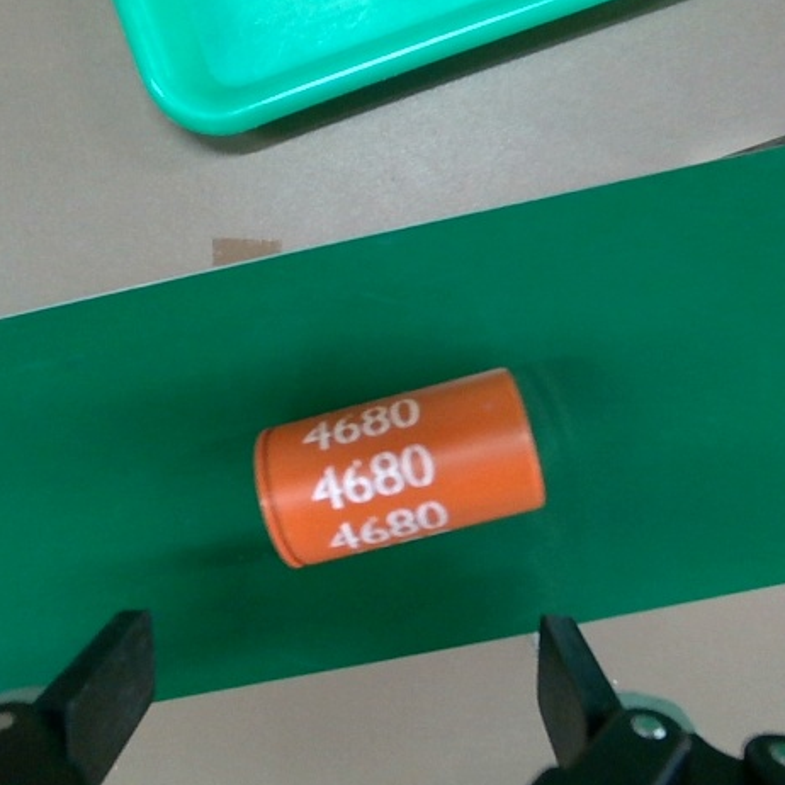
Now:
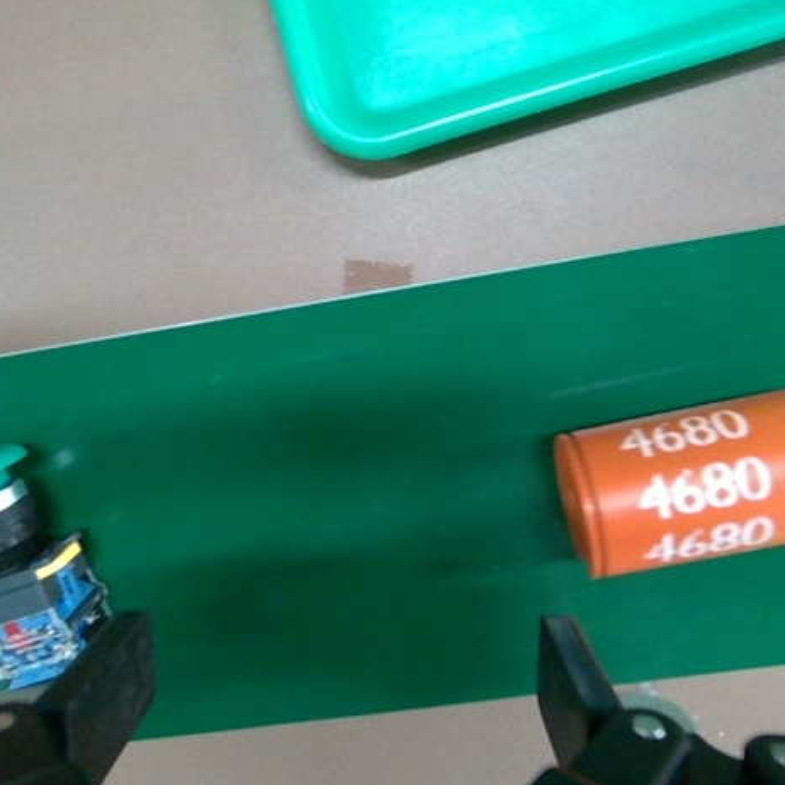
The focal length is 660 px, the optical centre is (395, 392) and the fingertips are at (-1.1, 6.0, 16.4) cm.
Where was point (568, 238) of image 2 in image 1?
[432, 206]
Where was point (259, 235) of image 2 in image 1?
[123, 217]
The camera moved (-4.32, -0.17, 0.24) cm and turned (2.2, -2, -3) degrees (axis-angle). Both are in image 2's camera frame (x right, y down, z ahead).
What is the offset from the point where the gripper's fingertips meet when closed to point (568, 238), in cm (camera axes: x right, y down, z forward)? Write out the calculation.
Match in image 1: (432, 206)
Lens distortion: small
With the camera's turn undone = (432, 206) rotated by (-2.2, 2, 3) degrees = (464, 235)
Shift in x = 464 - 568 = -104 px
Pixels from centre = 464 - 395 = 69 px
Depth = (focal length * move right - pixels from centre * move ahead) / shift = (660 * (-4.32) - 69 * 0.24) / (-104) = (-2851.2 - 16.56) / (-104) = -2867.76 / (-104) = 27.6 cm
Right of the camera = (x - centre x) * depth / focal length = (568 - 395) * 27.6 / 660 = 7.2 cm
Down from the camera = (y - centre y) * depth / focal length = (238 - 392) * 27.6 / 660 = -6.4 cm
Offset = (right, down, depth) - fingertips = (7.2, -6.4, 27.6) - (-1.1, 6.0, 16.4) = (8.3, -12.4, 11.2) cm
Between the fingers? no
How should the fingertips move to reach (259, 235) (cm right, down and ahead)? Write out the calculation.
Match in image 1: (123, 217)
Lens distortion: small
With the camera's turn undone = (123, 217) rotated by (-2.2, 2, 3) degrees = (161, 233)
Shift in x = 161 - 259 = -98 px
Pixels from centre = 161 - 395 = -234 px
Depth = (focal length * move right - pixels from centre * move ahead) / shift = (660 * (-4.32) - (-234) * 0.24) / (-98) = (-2851.2 - (-56.16)) / (-98) = -2795.04 / (-98) = 28.5 cm
Right of the camera = (x - centre x) * depth / focal length = (259 - 395) * 28.5 / 660 = -5.9 cm
Down from the camera = (y - centre y) * depth / focal length = (235 - 392) * 28.5 / 660 = -6.8 cm
Offset = (right, down, depth) - fingertips = (-5.9, -6.8, 28.5) - (-1.1, 6.0, 16.4) = (-4.8, -12.8, 12.1) cm
Between the fingers? no
